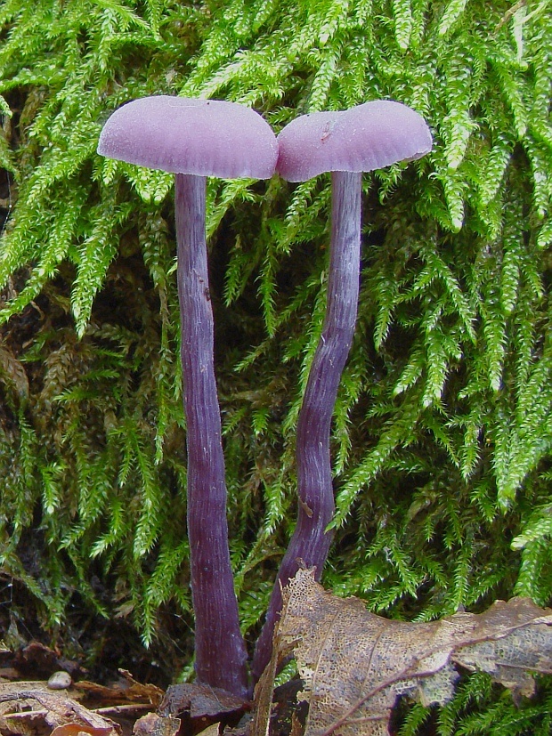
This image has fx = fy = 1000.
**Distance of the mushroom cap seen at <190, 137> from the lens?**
Roughly 14.9 centimeters from the viewpoint.

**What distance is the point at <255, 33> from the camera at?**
About 19.1 centimeters from the camera.

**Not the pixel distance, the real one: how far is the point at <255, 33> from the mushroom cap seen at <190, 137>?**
Looks like 5.2 centimeters.

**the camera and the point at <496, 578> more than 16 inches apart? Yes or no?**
no

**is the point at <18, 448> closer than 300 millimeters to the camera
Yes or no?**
yes

